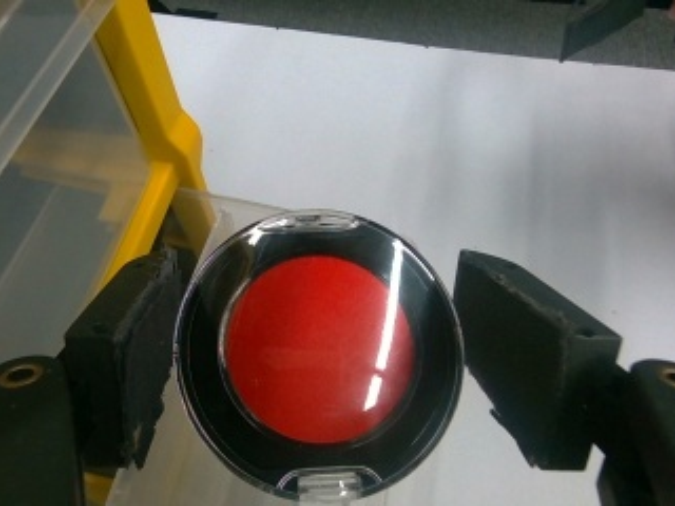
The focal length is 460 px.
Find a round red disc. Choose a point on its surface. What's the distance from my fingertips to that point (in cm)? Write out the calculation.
Where the fingertips would meet: pixel (315, 283), depth ≈ 11.4 cm
Round red disc: pixel (317, 346), depth ≈ 8.1 cm
Forward = object depth − fingertip depth = 8.1 − 11.4 = -3.3 cm
Right of the fingertips ≈ -0.2 cm
Down from the fingertips ≈ 0.9 cm
Total distance = √(forward² + right² + down²) = √((-3.3)² + (-0.2)² + 0.9²) = 3.4 cm
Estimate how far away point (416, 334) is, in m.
0.08
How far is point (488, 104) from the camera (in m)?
0.33
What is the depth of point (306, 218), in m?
0.09
